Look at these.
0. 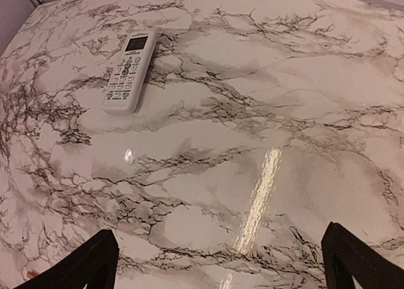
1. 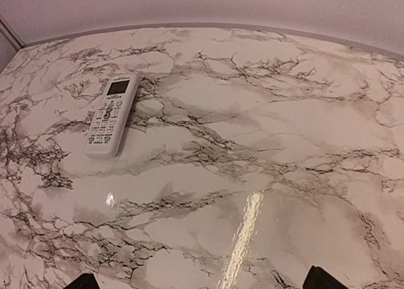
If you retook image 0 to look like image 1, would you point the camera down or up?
up

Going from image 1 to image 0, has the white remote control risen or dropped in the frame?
risen

